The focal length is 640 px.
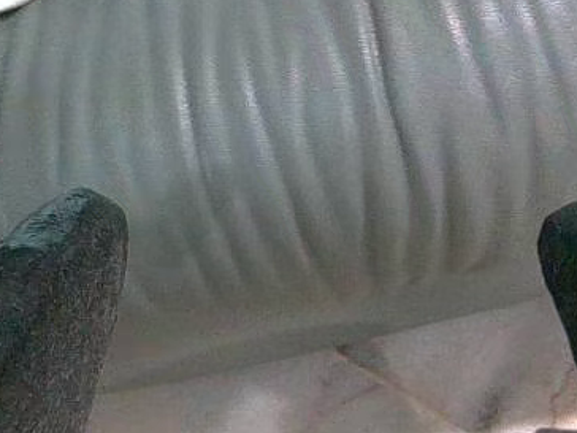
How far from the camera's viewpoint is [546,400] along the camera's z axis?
2.013ft

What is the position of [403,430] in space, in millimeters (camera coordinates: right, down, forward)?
(113, 211, 639)

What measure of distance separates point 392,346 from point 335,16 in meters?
0.46

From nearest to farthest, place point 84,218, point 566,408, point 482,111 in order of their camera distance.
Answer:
1. point 84,218
2. point 482,111
3. point 566,408

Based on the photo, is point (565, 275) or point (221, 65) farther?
point (221, 65)

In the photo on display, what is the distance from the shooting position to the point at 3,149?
0.31 metres

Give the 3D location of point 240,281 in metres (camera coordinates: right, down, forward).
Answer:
(-0.025, 0.033, 0.325)

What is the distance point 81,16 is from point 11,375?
0.32 meters

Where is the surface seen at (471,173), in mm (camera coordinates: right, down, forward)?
(83, -20, 288)

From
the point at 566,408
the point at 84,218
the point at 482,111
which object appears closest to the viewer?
the point at 84,218

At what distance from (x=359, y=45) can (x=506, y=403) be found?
0.46m

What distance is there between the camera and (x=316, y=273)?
12.79 inches

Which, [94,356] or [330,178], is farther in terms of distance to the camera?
[330,178]

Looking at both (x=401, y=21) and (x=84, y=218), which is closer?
(x=84, y=218)

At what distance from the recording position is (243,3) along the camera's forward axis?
12.06 inches

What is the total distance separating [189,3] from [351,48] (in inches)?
3.67

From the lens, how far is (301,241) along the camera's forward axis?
0.31 meters

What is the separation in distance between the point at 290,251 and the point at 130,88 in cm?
11.1

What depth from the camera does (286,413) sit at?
682mm

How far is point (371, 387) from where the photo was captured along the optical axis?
26.28 inches

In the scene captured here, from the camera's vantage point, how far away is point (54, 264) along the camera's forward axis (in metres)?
0.07

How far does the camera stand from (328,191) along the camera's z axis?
29.3cm

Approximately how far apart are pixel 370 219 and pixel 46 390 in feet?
0.80
